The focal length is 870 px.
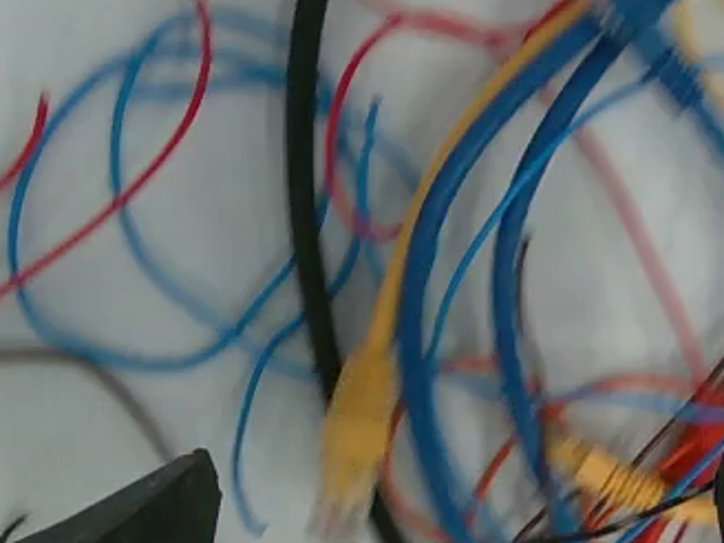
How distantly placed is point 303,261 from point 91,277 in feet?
0.15

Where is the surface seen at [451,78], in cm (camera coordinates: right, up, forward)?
(2.1, 4.5, 20.8)

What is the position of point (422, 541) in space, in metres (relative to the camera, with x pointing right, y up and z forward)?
(0.015, -0.068, 0.212)

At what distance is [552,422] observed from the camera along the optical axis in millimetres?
210

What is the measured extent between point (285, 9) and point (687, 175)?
105mm

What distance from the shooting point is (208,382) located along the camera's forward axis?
0.21 metres

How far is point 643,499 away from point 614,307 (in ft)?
0.16

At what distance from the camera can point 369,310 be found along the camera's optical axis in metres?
0.21

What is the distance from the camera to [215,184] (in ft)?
0.67

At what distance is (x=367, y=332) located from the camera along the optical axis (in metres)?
0.21

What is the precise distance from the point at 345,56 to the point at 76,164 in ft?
0.21

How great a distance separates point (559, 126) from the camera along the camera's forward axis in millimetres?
193

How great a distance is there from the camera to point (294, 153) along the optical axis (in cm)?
19.9

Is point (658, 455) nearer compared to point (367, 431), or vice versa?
point (367, 431)

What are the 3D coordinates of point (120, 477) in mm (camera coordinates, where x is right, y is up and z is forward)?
(-56, -49, 206)

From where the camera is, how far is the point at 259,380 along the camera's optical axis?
20.8cm

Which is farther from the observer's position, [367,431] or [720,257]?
[720,257]

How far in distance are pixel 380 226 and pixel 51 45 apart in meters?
0.08

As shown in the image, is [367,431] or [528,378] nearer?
[367,431]

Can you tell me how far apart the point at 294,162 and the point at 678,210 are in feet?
0.32

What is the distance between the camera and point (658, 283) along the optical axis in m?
0.22
